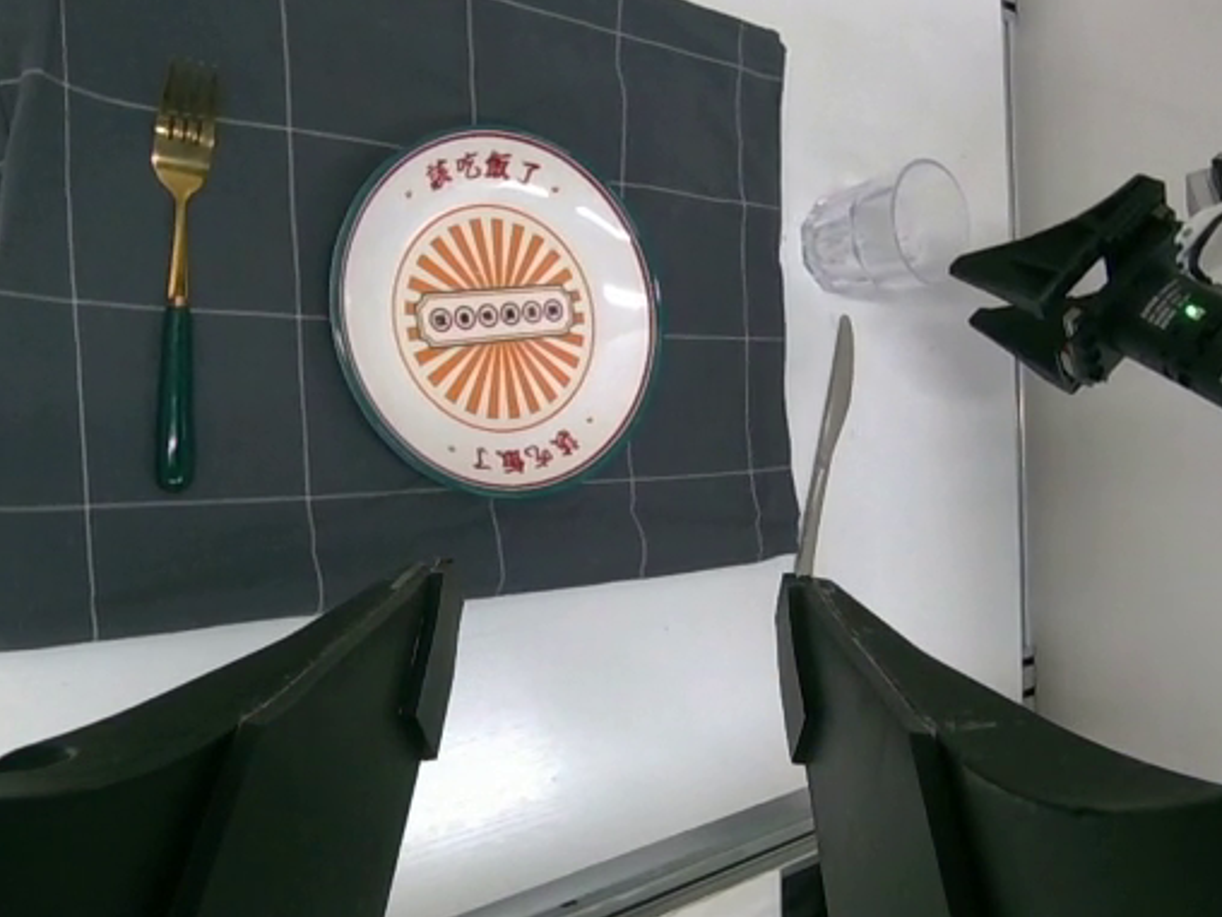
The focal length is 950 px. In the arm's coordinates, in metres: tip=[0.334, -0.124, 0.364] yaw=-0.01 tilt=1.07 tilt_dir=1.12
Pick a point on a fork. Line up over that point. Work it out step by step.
Fork: pixel (186, 109)
Where the gripper would land: (167, 540)
Error right in the image ≈ 0.000 m
Error up in the image ≈ 0.195 m
Image right, in the arm's axes = (cos(yaw), sin(yaw)) = (cos(-0.01), sin(-0.01)) = (1.000, -0.010)
Image up, in the arm's axes = (-sin(yaw), cos(yaw)) = (0.010, 1.000)
Move = error right · image right + error up · image up = 0.000 · (1.000, -0.010) + 0.195 · (0.010, 1.000) = (0.002, 0.195) m
Target = tip + move = (0.334, -0.124) + (0.002, 0.195) = (0.336, 0.071) m
Distance to move = √(0.002² + 0.195²) = 0.195 m
Already lined up (within 0.02 m)? 0.195 ≥ 0.02, so no
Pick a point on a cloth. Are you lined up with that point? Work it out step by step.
Cloth: pixel (369, 30)
Where the gripper would land: (167, 540)
Error right in the image ≈ 0.083 m
Error up in the image ≈ 0.258 m
Image right, in the arm's axes = (cos(yaw), sin(yaw)) = (cos(-0.01), sin(-0.01)) = (1.000, -0.010)
Image up, in the arm's axes = (-sin(yaw), cos(yaw)) = (0.010, 1.000)
Move = error right · image right + error up · image up = 0.083 · (1.000, -0.010) + 0.258 · (0.010, 1.000) = (0.086, 0.257) m
Target = tip + move = (0.334, -0.124) + (0.086, 0.257) = (0.420, 0.133) m
Distance to move = √(0.086² + 0.257²) = 0.271 m
Lined up (within 0.02 m)? 0.271 ≥ 0.02, so no
